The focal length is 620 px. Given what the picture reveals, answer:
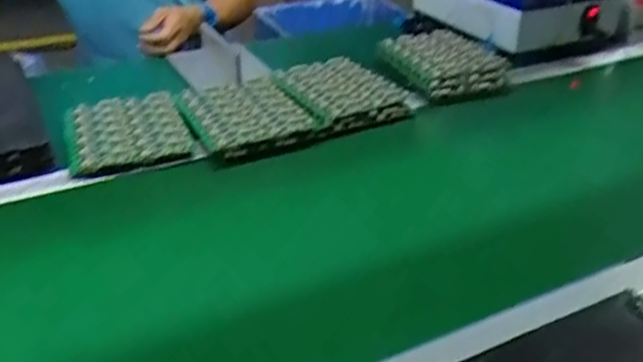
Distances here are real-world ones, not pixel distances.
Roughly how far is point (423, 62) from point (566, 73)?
1.281ft

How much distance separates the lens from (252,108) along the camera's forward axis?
2.938ft

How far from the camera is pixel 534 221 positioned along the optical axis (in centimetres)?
145.4

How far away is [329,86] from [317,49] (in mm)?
858

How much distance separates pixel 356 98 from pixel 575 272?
79.1 centimetres

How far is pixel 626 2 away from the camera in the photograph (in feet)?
4.14

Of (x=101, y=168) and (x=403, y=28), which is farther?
(x=403, y=28)

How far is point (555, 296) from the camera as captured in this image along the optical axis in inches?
24.74

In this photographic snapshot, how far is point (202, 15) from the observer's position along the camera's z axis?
1202mm

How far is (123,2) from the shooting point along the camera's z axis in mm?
1295

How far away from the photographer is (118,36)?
1330 mm

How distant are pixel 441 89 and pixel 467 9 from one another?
12.80 inches

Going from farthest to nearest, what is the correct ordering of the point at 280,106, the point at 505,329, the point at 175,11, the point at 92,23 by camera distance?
the point at 92,23 > the point at 175,11 > the point at 280,106 > the point at 505,329

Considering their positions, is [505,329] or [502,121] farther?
[502,121]

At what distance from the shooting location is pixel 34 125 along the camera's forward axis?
2.980 feet

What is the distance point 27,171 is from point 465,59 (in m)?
0.71

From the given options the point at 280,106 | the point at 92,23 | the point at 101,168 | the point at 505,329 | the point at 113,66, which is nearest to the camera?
the point at 505,329

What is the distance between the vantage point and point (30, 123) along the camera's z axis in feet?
2.98

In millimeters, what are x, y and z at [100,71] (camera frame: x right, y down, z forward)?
(-377, -186, 1065)

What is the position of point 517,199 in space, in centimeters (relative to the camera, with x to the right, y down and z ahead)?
(50.7, 4.8, 161.0)

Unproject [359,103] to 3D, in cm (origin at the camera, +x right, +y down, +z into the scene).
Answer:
(5.6, -11.4, 91.9)

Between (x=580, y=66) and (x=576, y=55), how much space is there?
2.3 centimetres

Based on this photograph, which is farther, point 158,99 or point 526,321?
point 158,99
